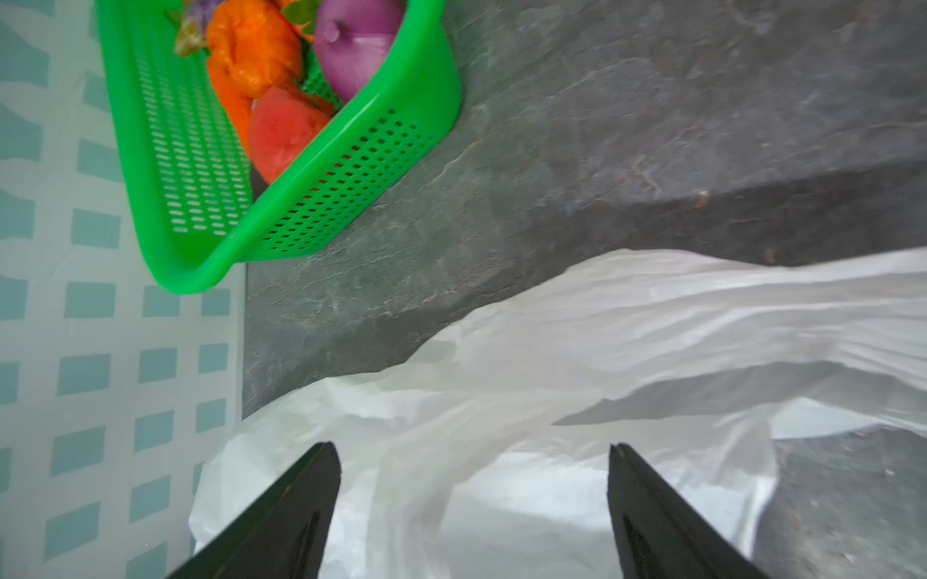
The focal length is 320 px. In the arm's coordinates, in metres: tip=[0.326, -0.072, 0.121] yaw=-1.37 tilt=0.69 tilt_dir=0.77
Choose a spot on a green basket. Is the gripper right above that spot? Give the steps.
Green basket: pixel (351, 175)
Where the gripper would land: (542, 386)
Offset right in the image ≈ -0.105 m
Offset up in the image ≈ 0.124 m
Image right, in the arm's axes = (cos(yaw), sin(yaw)) = (cos(-1.37), sin(-1.37)) = (0.199, -0.980)
Image up, in the arm's axes = (-sin(yaw), cos(yaw)) = (0.980, 0.199)
Move = offset right * image right + offset up * image up = -0.105 * (0.199, -0.980) + 0.124 * (0.980, 0.199) = (0.101, 0.128) m
New position = tip + move = (0.326, -0.072) + (0.101, 0.128) = (0.427, 0.056) m
Length of the move = sqrt(0.101^2 + 0.128^2) = 0.163 m
Lined up (within 0.02 m)? 0.163 >= 0.02, so no
